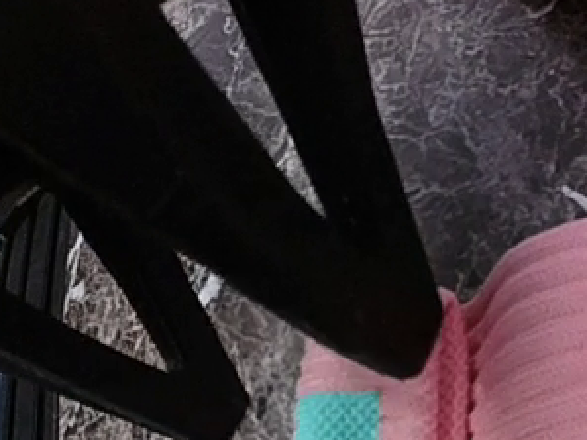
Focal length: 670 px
is the surface at <540, 189> more distant from the lens than the surface at <138, 433>
Answer:
no
What is the distance between the surface at <138, 433> and the surface at <313, 120>, measured point to point?
Answer:
0.12 m
How far back from the lens is the surface at <313, 120>?
Answer:
0.09 m
Any idea how far the surface at <540, 189> is from the surface at <428, 413>?
Answer:
0.05 m
depth of the surface at <499, 264>
Answer:
0.11 m
